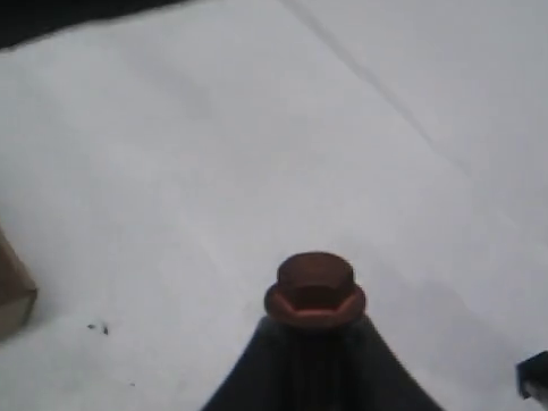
Prompt: What depth would a depth sensor at the camera report for the bolt at (315, 291)? Report lengths in inches. Format: JSON
Response: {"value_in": 3.9}

Prompt: Give the 3D distance separating the bolt at (315, 291) and pixel (252, 354). Report lengths in inches. Format: JSON
Response: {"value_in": 0.6}

Prompt: What's the camera depth reading for pixel (47, 277)? Report lengths in inches. Format: JSON
Response: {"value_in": 15.6}

Prompt: hey which is further back, pixel (252, 354) or pixel (487, 362)
Format: JSON
Response: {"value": "pixel (487, 362)"}

Prompt: Of pixel (264, 333) and pixel (209, 140), which has the smaller depth? Format: JSON
Response: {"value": "pixel (264, 333)"}

